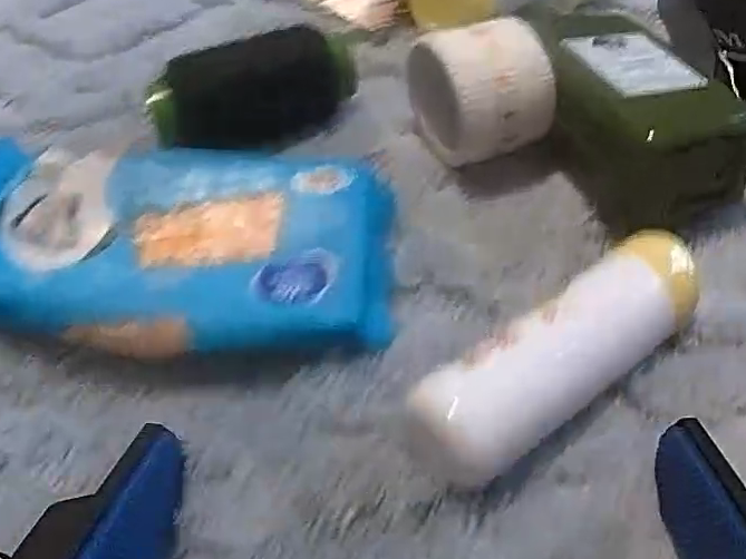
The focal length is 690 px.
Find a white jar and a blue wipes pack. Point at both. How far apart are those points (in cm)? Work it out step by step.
White jar: pixel (480, 84), depth ≈ 15.1 cm
Blue wipes pack: pixel (166, 256), depth ≈ 12.7 cm
Offset in the image plane ≈ 7.3 cm
Depth offset = 15.1 - 12.7 = 2.4 cm
Total distance = √(offset in the image plane² + depth offset²) = √(7.3² + 2.4²) = 7.7 cm
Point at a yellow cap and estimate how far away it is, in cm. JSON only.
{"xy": [668, 268], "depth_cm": 12.7}
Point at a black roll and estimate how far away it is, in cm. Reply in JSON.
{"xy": [251, 84], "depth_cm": 16.2}
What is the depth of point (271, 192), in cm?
13.8
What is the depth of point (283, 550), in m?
0.100
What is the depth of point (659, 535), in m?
0.103
